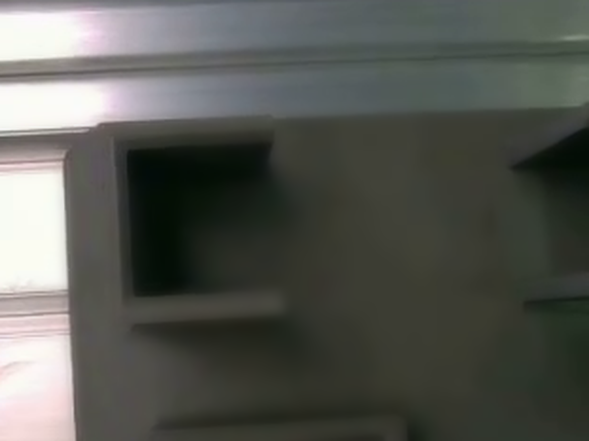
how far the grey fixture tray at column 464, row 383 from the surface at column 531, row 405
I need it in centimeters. 1.7 cm
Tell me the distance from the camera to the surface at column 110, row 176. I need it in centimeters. 14.0 cm
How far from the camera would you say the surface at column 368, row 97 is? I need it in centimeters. 19.3 cm
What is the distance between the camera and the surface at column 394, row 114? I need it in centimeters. 18.8 cm
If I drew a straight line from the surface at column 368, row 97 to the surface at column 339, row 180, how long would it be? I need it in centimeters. 2.4 cm
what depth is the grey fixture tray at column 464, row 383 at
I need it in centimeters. 18.1 cm
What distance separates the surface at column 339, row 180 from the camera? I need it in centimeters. 18.4 cm
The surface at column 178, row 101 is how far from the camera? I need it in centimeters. 18.8 cm
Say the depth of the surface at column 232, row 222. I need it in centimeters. 18.0 cm
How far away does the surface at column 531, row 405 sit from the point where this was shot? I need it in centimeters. 18.2 cm
